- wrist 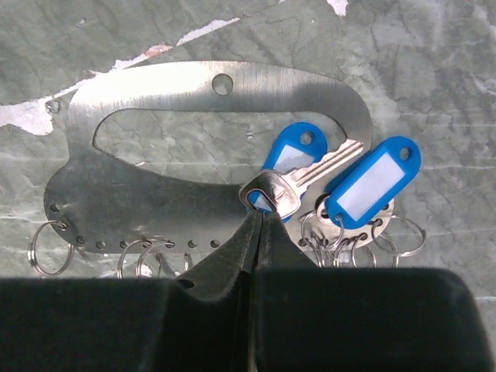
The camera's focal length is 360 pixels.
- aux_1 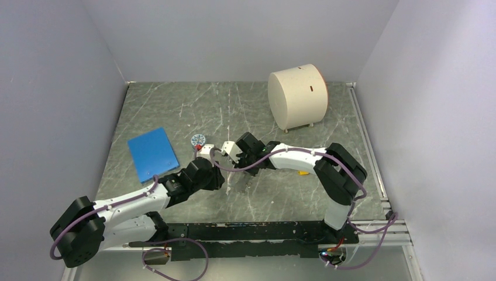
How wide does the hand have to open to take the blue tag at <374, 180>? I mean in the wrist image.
Approximately 2.3 cm.
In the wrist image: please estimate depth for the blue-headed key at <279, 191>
Approximately 15.0 cm.
